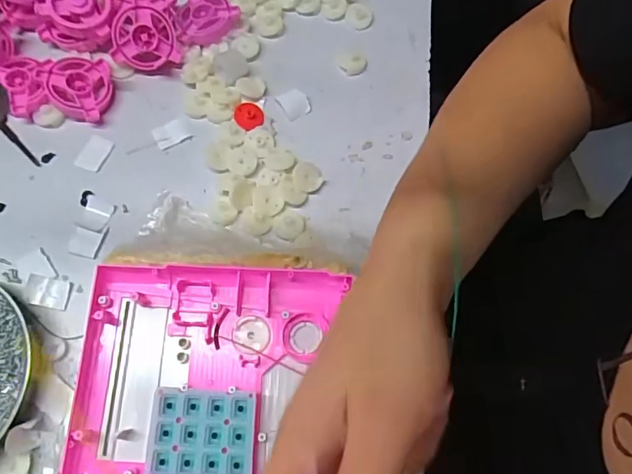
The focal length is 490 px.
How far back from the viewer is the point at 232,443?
0.901 feet

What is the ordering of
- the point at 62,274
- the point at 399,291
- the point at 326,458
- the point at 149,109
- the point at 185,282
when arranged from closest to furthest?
1. the point at 326,458
2. the point at 399,291
3. the point at 185,282
4. the point at 62,274
5. the point at 149,109

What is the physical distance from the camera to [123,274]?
1.008 ft

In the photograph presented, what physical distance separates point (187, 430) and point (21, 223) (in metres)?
0.203

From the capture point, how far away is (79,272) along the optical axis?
34.5cm

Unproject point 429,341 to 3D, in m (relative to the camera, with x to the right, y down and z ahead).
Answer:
(0.045, 0.042, 0.195)

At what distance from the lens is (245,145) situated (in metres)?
0.380

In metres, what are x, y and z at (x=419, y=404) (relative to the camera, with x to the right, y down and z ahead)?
(0.038, 0.062, 0.182)

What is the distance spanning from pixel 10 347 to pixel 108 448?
3.86 inches

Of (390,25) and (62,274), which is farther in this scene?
(390,25)

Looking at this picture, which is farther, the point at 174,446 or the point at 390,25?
the point at 390,25

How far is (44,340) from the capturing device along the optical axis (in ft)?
1.069

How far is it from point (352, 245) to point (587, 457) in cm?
20.0

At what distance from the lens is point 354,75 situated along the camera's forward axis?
415 mm

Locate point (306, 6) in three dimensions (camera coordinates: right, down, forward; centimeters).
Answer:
(-0.9, -20.4, 43.3)

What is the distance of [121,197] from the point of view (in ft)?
1.195

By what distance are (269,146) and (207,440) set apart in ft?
0.713

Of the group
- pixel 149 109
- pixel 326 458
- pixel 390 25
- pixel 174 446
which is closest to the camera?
pixel 326 458

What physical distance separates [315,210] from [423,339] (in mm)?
190

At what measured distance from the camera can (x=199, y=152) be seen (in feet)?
1.236

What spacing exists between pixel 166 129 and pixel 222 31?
97mm

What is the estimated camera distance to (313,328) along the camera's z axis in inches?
12.30
